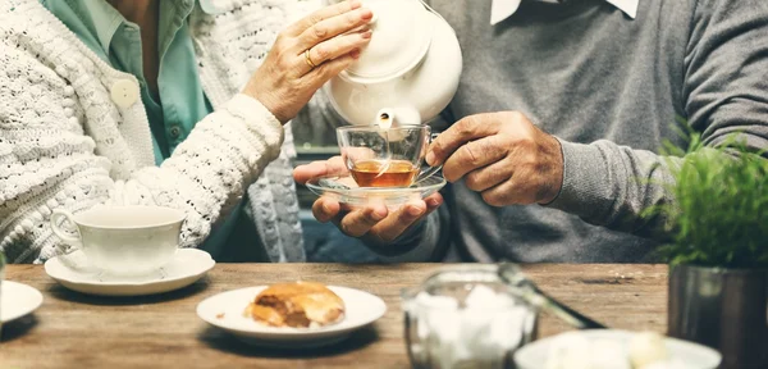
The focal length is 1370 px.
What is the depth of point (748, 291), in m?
1.02
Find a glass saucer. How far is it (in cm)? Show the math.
Location: (373, 194)
Endpoints: (307, 187), (442, 187)
Apparent size = 442 - 307 = 135 px
Real size ≈ 13.8 cm
Depth = focal length · real size / apparent size = 1370 · 13.8 / 135 = 140.0 cm
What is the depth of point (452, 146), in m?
1.40
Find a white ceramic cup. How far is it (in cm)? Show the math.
Location: (123, 236)
Endpoints: (53, 229), (178, 240)
Apparent size = √((178 - 53)² + (240 - 229)²) = 125 px
Real size ≈ 11.5 cm
Depth = focal length · real size / apparent size = 1370 · 11.5 / 125 = 126.0 cm
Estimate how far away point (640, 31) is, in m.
1.66
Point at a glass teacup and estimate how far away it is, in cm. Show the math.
Location: (385, 154)
Endpoints: (341, 150), (440, 167)
Apparent size = √((440 - 341)² + (167 - 150)²) = 100 px
Real size ≈ 10.3 cm
Depth = focal length · real size / apparent size = 1370 · 10.3 / 100 = 141.1 cm
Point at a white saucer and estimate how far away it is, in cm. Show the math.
Location: (288, 336)
Endpoints: (197, 314), (383, 315)
Apparent size = √((383 - 197)² + (315 - 314)²) = 186 px
Real size ≈ 15.3 cm
Depth = focal length · real size / apparent size = 1370 · 15.3 / 186 = 112.7 cm
